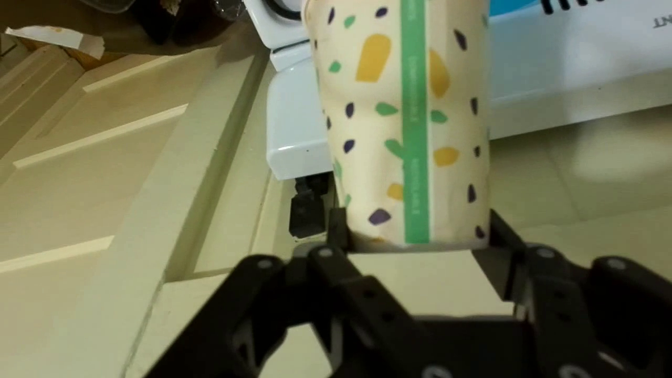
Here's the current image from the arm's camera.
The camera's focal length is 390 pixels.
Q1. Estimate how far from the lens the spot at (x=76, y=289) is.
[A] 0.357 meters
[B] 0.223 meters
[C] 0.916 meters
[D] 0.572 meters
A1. [D] 0.572 meters

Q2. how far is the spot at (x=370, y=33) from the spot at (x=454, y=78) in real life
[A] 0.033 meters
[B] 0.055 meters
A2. [A] 0.033 meters

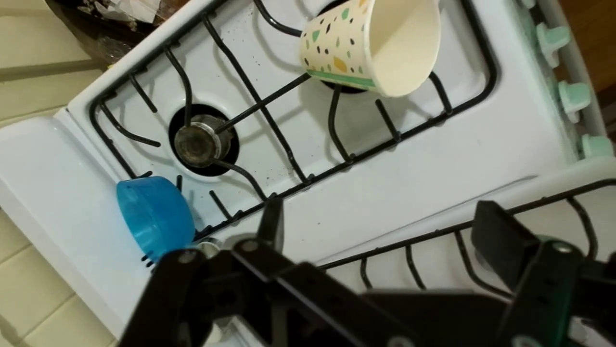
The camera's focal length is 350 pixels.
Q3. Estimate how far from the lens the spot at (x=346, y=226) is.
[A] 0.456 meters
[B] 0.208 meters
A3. [A] 0.456 meters

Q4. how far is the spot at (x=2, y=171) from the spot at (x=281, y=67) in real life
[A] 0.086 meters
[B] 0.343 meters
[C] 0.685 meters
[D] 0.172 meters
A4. [B] 0.343 meters

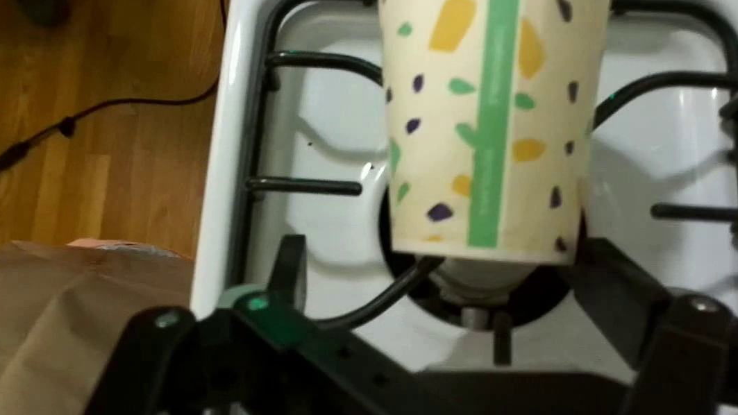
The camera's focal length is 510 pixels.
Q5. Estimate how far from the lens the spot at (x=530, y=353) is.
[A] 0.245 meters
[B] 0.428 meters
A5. [A] 0.245 meters

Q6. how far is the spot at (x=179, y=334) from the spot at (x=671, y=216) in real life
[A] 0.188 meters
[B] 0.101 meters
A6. [A] 0.188 meters

